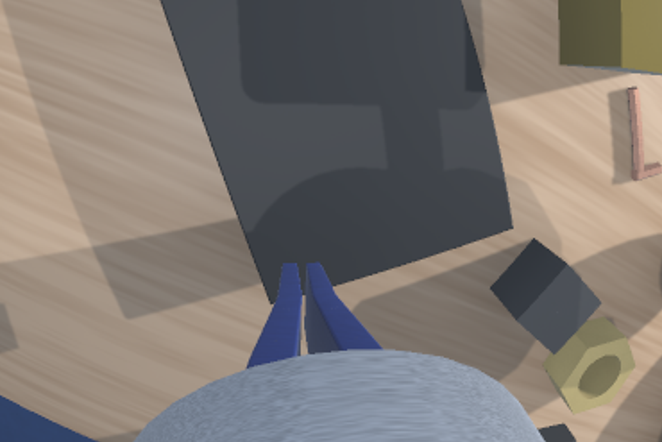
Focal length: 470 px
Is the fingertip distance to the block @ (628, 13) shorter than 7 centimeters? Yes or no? no
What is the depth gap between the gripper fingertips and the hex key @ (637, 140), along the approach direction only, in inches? 1.3 inches
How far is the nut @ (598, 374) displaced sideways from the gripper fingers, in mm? right 152 millimeters
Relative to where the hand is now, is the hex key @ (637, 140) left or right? right
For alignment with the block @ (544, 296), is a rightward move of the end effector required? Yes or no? yes
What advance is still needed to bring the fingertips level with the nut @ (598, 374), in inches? 1.0 inches
